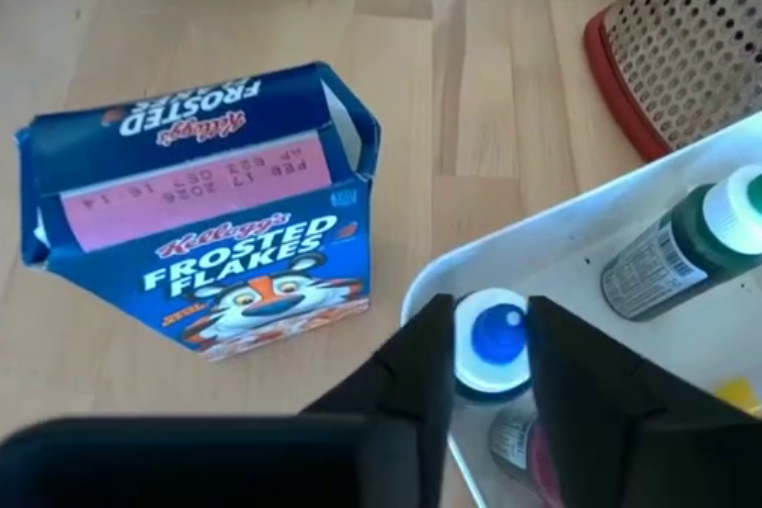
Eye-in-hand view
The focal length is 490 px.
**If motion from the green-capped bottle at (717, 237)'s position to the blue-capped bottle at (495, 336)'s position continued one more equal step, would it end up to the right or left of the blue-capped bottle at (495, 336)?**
left

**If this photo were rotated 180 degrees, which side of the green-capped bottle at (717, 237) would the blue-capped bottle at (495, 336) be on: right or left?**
right

